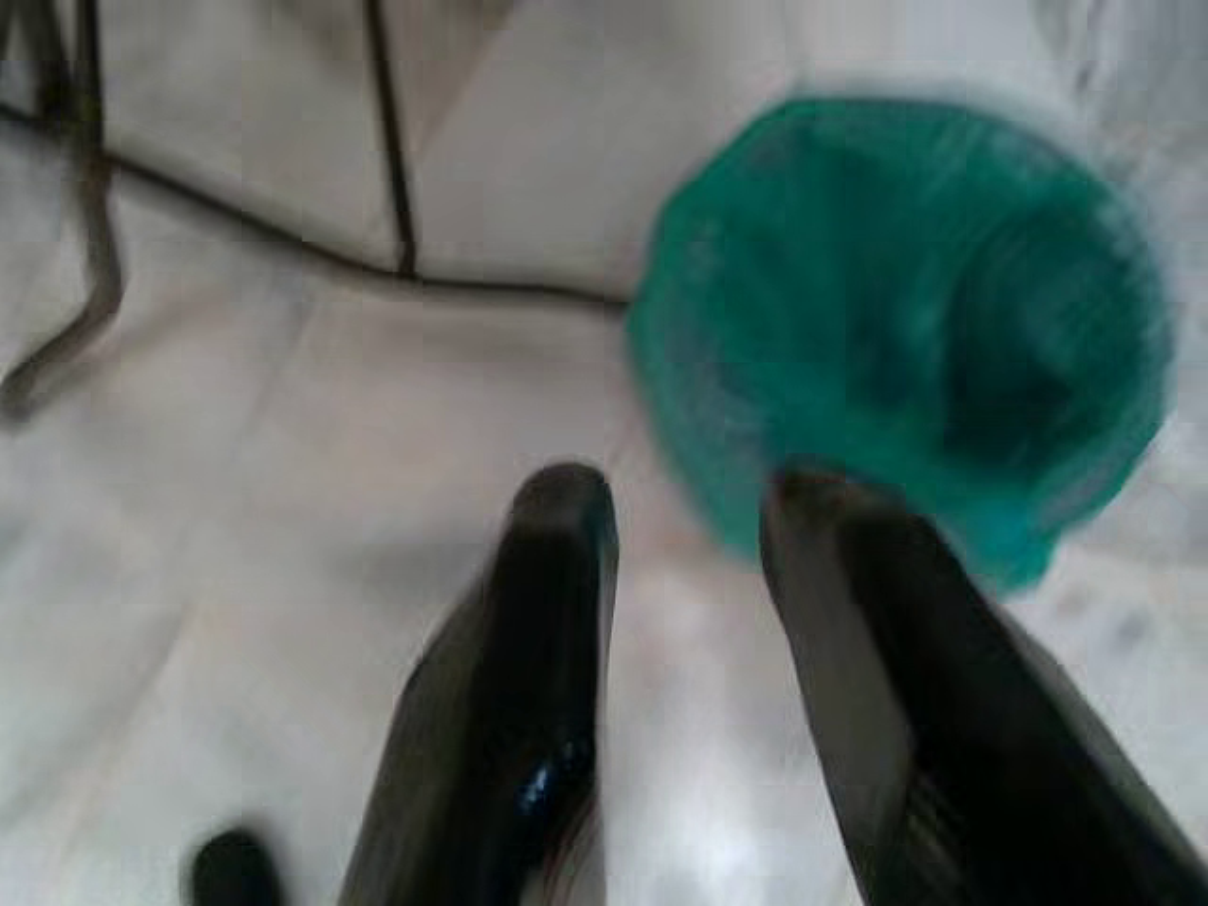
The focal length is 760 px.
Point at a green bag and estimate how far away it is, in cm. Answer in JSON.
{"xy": [903, 297], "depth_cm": 52.5}
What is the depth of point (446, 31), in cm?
84.3
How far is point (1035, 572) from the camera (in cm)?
42.7
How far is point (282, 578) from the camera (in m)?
0.673
